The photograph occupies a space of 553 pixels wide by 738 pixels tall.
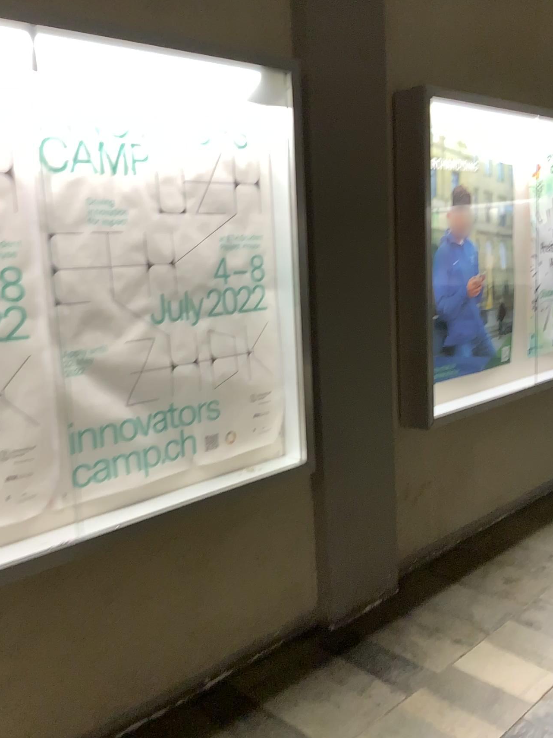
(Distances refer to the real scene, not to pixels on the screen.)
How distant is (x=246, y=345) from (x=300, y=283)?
332mm

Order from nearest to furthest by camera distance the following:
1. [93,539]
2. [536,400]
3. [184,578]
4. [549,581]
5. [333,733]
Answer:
1. [93,539]
2. [333,733]
3. [184,578]
4. [549,581]
5. [536,400]

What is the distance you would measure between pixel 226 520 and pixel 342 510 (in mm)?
556

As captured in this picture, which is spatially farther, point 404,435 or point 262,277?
point 404,435

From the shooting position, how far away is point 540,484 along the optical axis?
4.21 meters

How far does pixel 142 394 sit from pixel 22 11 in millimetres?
1133

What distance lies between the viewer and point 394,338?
9.81 ft

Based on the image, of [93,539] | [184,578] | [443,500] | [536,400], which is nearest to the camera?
[93,539]

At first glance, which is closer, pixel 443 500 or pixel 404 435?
pixel 404 435

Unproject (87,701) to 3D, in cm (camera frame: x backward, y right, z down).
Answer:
(-223, -61, 106)

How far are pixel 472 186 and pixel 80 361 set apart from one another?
221 cm

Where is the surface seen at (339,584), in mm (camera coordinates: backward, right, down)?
(-2927, 267, 910)

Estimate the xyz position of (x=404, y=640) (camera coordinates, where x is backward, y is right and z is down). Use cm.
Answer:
(-279, 51, 109)

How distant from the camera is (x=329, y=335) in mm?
2724

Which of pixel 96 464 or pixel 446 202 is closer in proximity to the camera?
pixel 96 464

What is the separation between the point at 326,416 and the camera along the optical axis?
2759mm

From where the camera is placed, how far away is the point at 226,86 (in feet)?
7.26

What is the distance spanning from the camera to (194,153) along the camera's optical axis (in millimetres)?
2271

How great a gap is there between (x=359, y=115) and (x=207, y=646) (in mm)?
2097

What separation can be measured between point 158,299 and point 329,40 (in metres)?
1.21

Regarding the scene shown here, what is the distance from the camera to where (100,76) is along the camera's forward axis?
6.31ft

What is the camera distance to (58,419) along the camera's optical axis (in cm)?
203

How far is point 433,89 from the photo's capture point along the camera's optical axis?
122 inches
